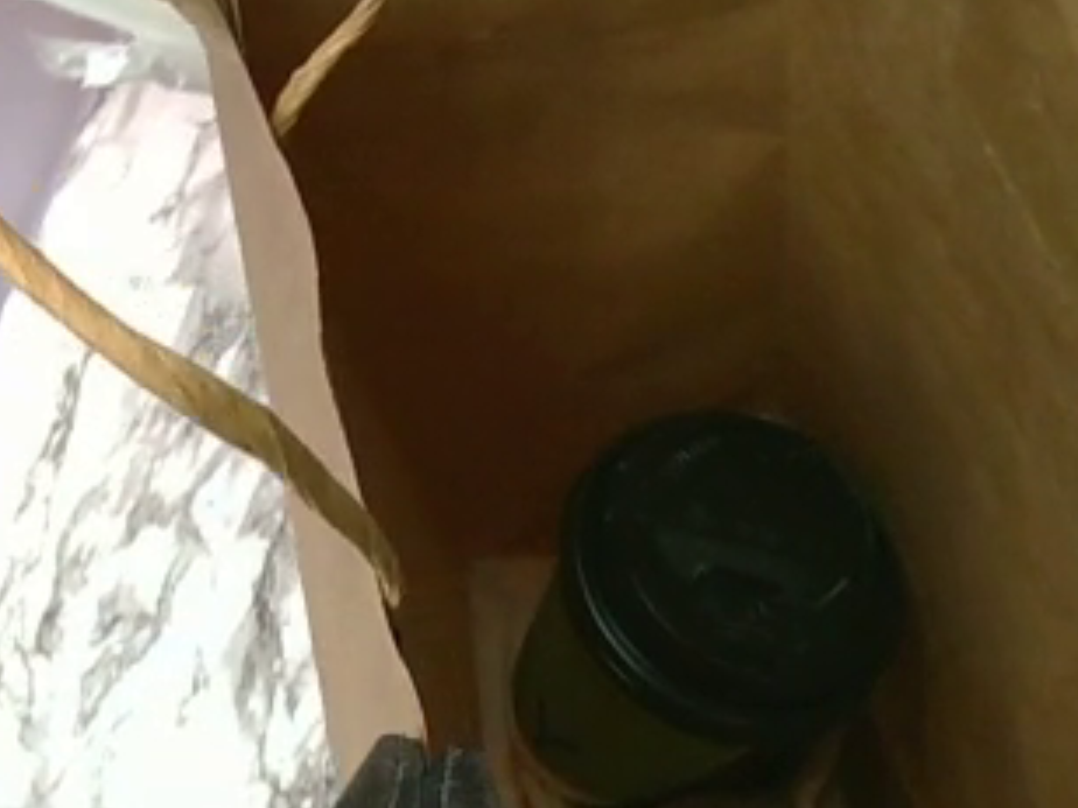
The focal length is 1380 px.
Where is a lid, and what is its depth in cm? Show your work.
Pixel: (733, 575)
Opposite edges: (619, 446), (845, 709)
Size in pixels = √((845 − 619)² + (709 − 446)²) = 347 px
True size ≈ 7.1 cm
Depth = focal length × true size / size in pixels = 1380 × 7.1 / 347 = 28.2 cm
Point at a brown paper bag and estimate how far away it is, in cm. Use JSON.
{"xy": [715, 92], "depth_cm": 27.6}
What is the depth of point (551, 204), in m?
0.299
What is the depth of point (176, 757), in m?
0.575
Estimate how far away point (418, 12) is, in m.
0.255
